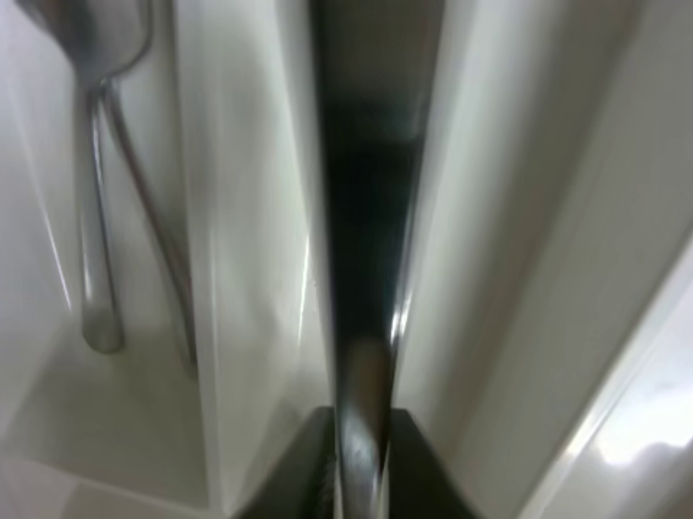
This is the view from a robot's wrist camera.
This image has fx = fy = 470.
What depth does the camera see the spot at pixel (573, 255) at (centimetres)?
approximately 14.2 centimetres
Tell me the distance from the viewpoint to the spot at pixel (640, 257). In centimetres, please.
approximately 13.9 centimetres
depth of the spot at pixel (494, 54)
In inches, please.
approximately 4.7 inches
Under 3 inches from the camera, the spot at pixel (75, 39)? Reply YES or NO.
NO
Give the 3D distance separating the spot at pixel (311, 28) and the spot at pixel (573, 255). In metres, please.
approximately 0.101 metres
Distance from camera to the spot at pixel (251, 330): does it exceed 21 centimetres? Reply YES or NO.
NO
